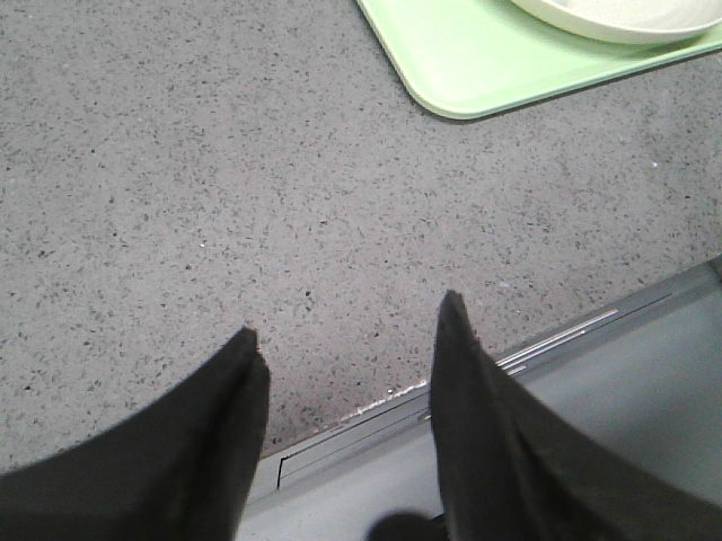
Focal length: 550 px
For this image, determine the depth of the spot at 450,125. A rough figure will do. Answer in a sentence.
It's 34 centimetres away.
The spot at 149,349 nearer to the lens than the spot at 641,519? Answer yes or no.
no
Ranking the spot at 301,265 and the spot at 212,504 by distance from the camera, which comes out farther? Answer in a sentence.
The spot at 301,265 sits farther back.
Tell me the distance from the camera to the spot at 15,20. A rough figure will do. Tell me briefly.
Estimated at 33 centimetres.
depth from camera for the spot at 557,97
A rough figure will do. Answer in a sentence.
It's 36 centimetres away.
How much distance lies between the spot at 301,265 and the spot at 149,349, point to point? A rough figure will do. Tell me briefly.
~8 centimetres
